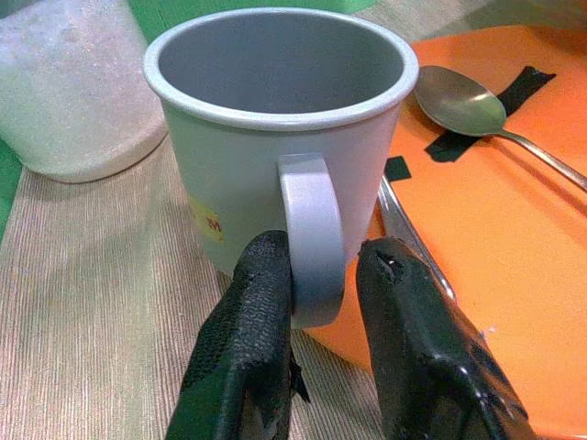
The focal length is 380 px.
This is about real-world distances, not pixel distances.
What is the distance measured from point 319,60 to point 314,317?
0.11 m

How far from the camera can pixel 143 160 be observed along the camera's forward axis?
0.758ft

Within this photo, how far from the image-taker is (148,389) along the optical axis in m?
0.14

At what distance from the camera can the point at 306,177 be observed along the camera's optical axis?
96 mm

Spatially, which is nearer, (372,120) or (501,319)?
(372,120)

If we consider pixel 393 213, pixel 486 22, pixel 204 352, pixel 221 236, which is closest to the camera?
pixel 204 352

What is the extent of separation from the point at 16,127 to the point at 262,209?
0.563ft

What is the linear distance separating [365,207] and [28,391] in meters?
0.15

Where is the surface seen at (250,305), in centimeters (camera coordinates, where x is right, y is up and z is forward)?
(-0.8, -1.5, 6.7)

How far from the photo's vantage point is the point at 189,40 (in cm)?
13.4

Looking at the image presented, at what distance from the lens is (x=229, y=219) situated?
124 millimetres

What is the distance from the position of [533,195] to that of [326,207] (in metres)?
0.14

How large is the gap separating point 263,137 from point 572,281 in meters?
0.14

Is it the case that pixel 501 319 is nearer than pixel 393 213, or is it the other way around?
pixel 501 319

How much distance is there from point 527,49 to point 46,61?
0.28m

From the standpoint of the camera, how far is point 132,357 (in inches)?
5.92

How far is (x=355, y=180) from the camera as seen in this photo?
115mm

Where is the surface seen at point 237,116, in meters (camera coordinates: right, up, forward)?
(-0.015, 0.026, 0.092)

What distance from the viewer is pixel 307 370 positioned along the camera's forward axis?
139 millimetres

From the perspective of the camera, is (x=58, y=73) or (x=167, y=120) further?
(x=58, y=73)

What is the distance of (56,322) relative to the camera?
0.17 m

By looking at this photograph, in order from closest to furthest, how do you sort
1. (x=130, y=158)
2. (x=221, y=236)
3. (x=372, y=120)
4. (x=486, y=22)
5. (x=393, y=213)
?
(x=372, y=120)
(x=221, y=236)
(x=393, y=213)
(x=130, y=158)
(x=486, y=22)

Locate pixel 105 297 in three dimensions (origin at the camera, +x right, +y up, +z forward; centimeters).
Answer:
(-8.9, -3.6, 17.1)
